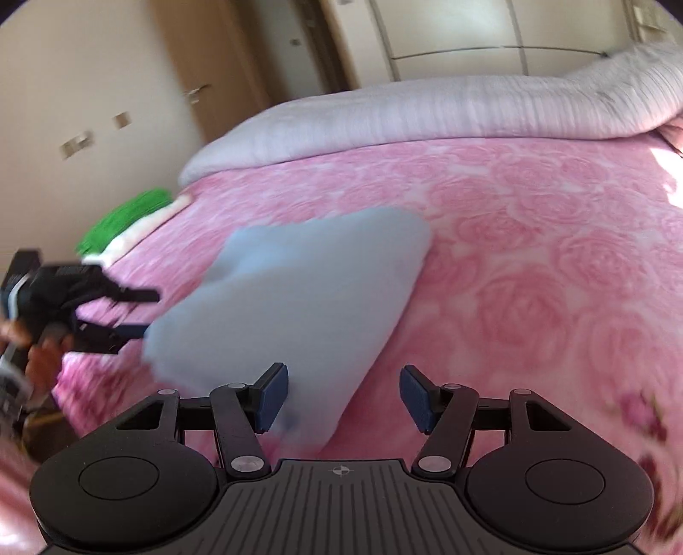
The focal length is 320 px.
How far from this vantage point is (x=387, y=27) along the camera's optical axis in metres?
1.472

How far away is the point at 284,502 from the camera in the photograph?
0.047 meters

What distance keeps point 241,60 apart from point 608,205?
2.488 metres

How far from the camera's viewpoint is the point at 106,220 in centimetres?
64.1

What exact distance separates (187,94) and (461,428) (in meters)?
2.234

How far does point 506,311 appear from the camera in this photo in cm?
21.3

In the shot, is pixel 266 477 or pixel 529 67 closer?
pixel 266 477

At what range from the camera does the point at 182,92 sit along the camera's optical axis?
155.2cm

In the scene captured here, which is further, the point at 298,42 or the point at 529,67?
the point at 298,42

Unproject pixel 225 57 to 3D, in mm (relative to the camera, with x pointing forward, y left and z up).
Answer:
(1677, 833, 1711)

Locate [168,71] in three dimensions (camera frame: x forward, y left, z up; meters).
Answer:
(1.420, 1.114, 1.449)

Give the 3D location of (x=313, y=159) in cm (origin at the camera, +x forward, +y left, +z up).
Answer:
(68.9, 6.6, 32.0)

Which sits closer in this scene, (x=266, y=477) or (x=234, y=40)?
(x=266, y=477)

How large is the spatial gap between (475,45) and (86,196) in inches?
95.71

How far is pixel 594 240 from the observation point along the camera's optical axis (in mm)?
237

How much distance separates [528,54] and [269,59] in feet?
8.711

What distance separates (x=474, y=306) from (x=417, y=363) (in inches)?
2.63

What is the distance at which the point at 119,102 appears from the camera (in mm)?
1241

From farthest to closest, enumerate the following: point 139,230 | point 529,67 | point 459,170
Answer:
point 529,67
point 139,230
point 459,170

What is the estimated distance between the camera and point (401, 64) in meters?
1.637

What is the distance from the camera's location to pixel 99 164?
128.3 cm

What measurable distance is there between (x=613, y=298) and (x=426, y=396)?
0.678ft

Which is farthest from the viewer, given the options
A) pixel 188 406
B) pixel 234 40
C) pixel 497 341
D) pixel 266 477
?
pixel 234 40
